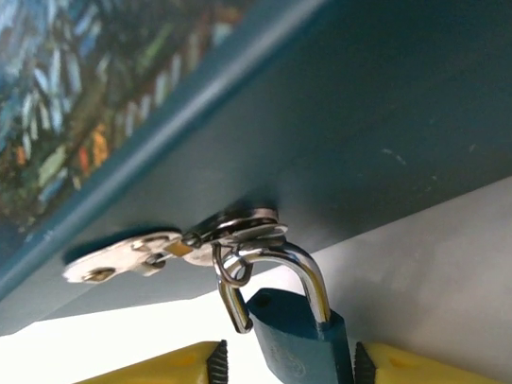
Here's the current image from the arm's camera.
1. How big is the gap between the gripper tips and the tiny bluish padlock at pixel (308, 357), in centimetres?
0.8
